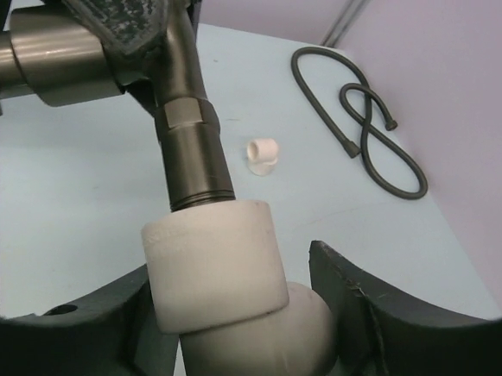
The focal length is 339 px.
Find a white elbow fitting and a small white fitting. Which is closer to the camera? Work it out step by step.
White elbow fitting: pixel (239, 302), depth ≈ 8.6 cm
Small white fitting: pixel (262, 156), depth ≈ 46.3 cm
Compare the depths: 8.6 < 46.3
Closer to the camera: white elbow fitting
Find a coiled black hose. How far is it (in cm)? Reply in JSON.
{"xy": [360, 120], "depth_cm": 67.3}
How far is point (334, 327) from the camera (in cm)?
10.2
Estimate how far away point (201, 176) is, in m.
0.099
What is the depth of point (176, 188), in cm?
10.1
